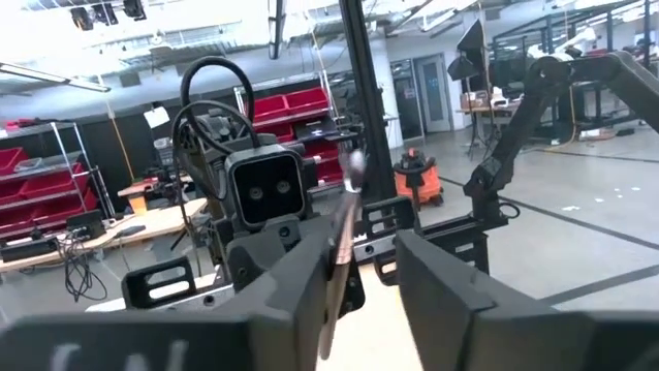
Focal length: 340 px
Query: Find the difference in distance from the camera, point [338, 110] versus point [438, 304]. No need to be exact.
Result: 16 feet
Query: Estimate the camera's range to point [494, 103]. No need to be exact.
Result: 15 feet
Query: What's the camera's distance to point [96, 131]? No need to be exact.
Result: 15 feet
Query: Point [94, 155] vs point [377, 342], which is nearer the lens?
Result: Point [377, 342]
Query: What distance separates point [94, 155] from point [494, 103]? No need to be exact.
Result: 18 feet
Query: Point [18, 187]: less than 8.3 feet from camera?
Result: Nope
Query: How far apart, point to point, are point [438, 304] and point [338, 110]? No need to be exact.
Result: 16 feet
